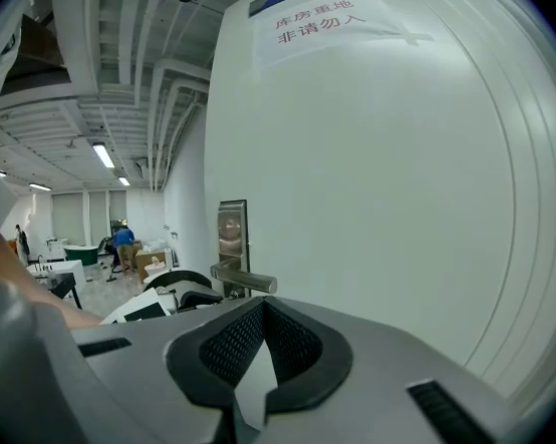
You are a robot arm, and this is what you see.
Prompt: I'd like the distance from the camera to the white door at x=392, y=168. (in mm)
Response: 164

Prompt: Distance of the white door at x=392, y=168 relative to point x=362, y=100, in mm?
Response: 106

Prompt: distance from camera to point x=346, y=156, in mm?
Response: 189

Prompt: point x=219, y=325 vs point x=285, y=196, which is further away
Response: point x=285, y=196

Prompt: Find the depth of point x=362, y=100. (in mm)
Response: 168

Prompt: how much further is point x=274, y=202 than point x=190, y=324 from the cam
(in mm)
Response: 185

